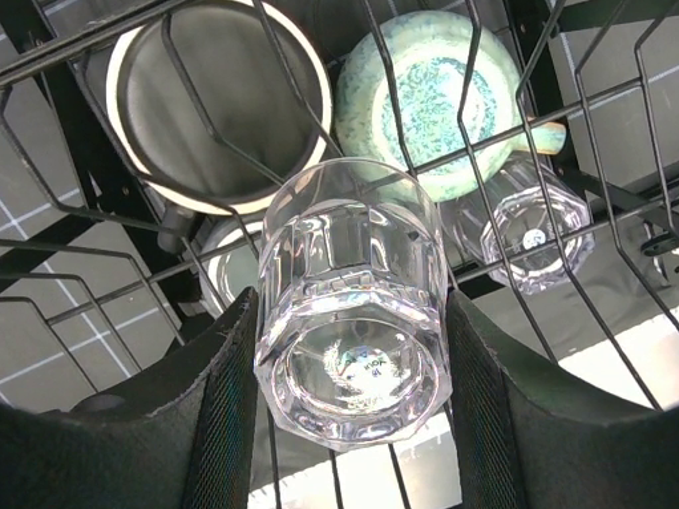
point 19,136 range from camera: 0.378 meters.
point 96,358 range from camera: 0.443 meters.
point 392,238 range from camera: 0.139 meters.
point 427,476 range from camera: 0.492 meters.
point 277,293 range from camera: 0.132 meters.
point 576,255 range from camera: 0.291 meters.
